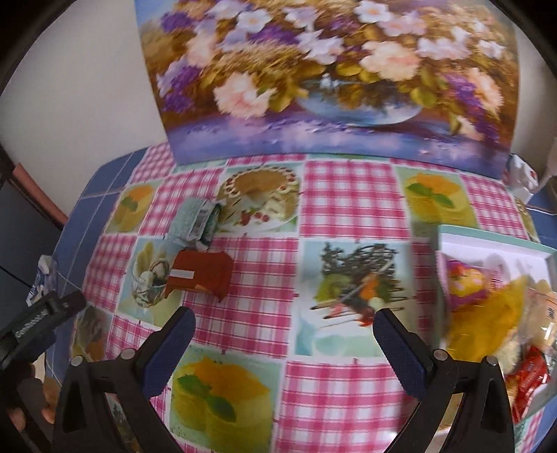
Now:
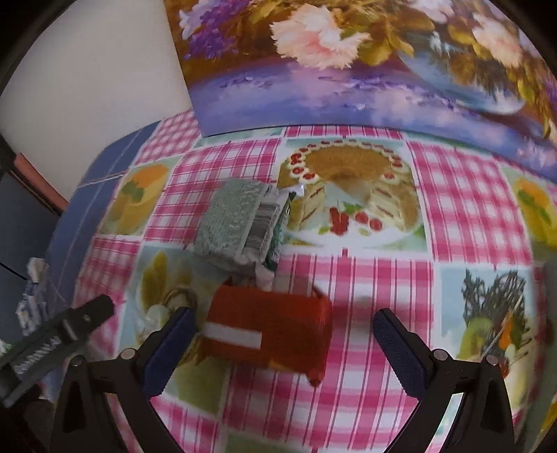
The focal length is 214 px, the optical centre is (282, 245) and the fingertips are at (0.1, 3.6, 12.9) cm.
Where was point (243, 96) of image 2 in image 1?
[201, 139]
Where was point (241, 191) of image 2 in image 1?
[192, 203]
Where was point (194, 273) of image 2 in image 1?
[168, 250]
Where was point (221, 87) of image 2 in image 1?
[187, 133]
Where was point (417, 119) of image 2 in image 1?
[315, 144]
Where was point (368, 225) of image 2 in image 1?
[261, 219]
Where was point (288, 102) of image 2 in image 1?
[228, 142]
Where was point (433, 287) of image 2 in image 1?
[297, 252]
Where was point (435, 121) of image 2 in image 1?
[330, 142]
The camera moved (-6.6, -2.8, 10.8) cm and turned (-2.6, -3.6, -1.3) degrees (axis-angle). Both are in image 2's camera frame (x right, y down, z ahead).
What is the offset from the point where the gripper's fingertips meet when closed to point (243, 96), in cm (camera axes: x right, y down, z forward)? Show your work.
Match in image 1: (201, 139)
Lens distortion: too large to triangulate
Estimated depth ~ 18.1 cm
Right of the camera ~ -4.0 cm
Down from the camera ~ -15.5 cm
From the fingertips = (right, down, depth) - fingertips = (-4.0, -15.5, 18.1) - (0.1, 3.6, 12.9) = (-4.1, -19.1, 5.2) cm
Between the fingers? no
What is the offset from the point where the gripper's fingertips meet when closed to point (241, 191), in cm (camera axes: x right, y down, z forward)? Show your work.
Match in image 1: (192, 203)
Lens distortion: too large to triangulate
Estimated depth ~ 13.7 cm
Right of the camera ~ -2.7 cm
Down from the camera ~ -3.6 cm
From the fingertips = (right, down, depth) - fingertips = (-2.7, -3.6, 13.7) - (0.1, 3.6, 12.9) = (-2.8, -7.2, 0.8) cm
Between the fingers? no
